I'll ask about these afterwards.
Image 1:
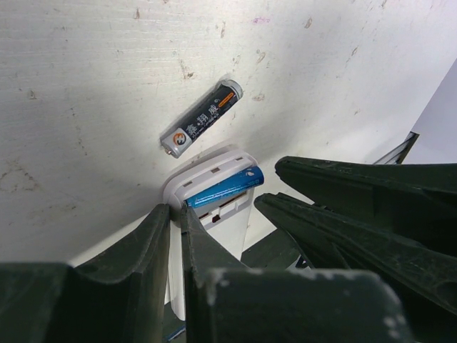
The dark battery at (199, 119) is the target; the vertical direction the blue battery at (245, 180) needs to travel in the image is up.
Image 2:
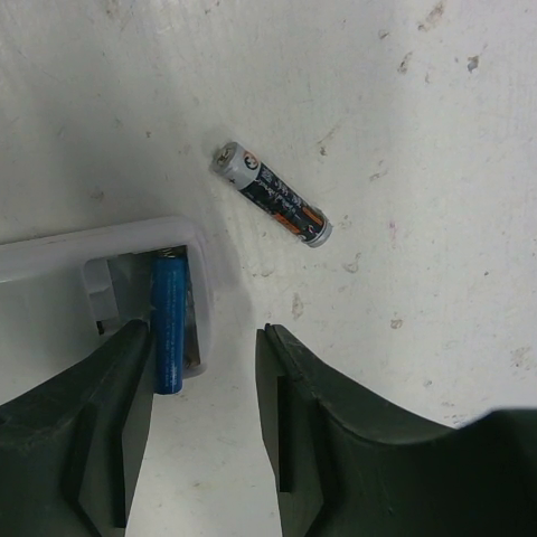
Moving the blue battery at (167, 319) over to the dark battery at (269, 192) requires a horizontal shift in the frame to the right.
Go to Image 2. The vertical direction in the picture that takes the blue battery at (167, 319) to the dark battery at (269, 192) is up.
